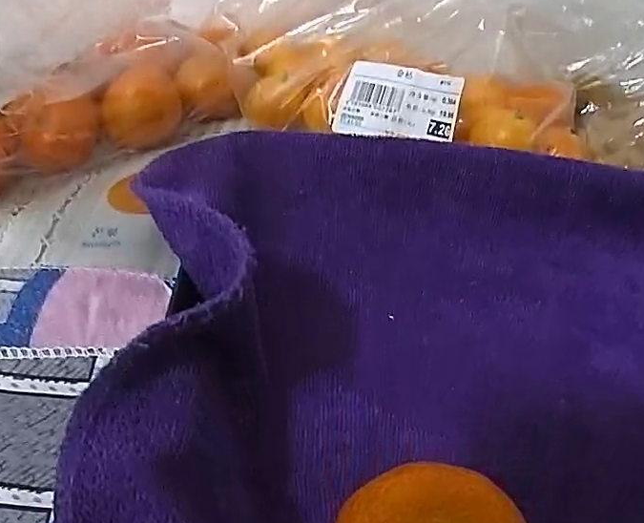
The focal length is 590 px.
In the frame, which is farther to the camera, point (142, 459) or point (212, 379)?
point (212, 379)

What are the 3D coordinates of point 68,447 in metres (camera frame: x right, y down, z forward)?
(-0.050, 0.032, 0.102)

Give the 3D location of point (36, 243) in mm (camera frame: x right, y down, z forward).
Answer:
(-115, -13, 218)

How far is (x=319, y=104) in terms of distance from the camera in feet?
0.879

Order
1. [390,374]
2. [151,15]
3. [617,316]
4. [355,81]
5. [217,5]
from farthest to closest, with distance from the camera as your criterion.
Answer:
[217,5], [151,15], [355,81], [617,316], [390,374]

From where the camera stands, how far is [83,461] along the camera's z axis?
0.101 meters

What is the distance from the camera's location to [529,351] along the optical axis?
0.584ft

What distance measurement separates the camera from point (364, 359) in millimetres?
174

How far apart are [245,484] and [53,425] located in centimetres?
6.9

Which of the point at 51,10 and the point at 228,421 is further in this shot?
the point at 51,10

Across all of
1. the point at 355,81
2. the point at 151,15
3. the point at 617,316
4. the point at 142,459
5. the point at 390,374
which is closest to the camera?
the point at 142,459

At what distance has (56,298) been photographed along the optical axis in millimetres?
191

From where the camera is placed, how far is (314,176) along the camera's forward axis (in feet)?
0.670

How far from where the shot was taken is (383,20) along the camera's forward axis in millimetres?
266

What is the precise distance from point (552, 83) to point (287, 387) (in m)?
0.205

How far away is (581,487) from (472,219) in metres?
0.105

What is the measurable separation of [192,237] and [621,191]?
0.163 m

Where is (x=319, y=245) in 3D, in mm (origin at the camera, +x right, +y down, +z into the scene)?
(-1, -5, 200)

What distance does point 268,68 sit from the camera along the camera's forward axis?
0.284 metres

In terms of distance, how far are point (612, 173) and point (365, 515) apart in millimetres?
175

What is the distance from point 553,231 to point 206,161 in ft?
0.426

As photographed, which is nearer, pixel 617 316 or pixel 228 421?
pixel 228 421

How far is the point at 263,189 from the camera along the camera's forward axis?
0.650 ft
